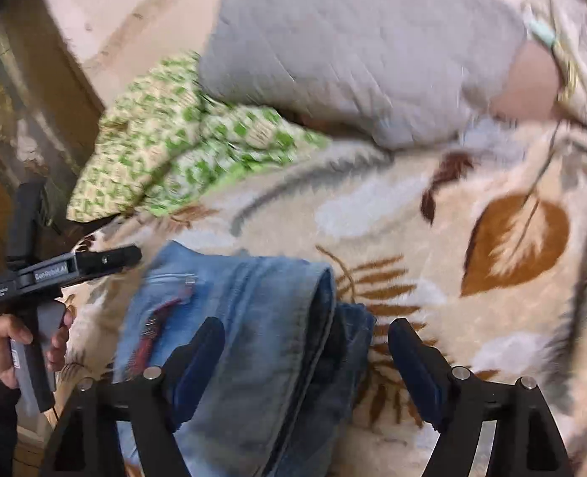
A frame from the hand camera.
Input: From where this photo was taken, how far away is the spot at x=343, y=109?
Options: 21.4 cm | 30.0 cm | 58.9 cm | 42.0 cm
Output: 30.0 cm
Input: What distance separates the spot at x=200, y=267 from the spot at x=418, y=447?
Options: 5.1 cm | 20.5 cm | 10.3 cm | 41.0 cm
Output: 20.5 cm
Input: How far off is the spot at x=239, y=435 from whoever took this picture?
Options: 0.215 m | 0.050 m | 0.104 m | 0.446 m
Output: 0.104 m
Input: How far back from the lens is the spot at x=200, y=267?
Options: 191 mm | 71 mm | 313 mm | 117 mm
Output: 191 mm
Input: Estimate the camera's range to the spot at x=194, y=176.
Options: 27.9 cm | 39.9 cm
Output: 39.9 cm
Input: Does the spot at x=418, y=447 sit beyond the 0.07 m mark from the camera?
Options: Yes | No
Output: Yes
